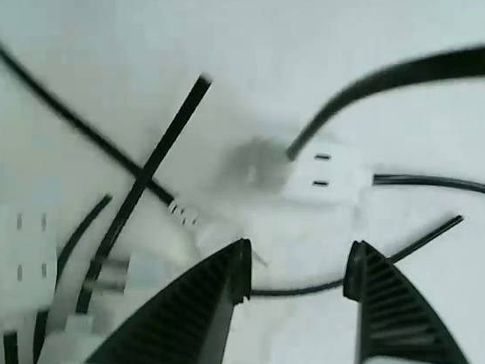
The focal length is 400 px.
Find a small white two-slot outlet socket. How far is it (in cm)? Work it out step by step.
Location: (22, 231)
Endpoints: (23, 207), (23, 314)
Size in the image = 314 - 207 = 107 px
Physical size: about 4.9 cm
Depth = focal length * physical size / size in the image = 400 * 4.9 / 107 = 18.3 cm
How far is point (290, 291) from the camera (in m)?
0.190
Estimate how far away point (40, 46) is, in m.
0.196
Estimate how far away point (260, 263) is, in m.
0.191
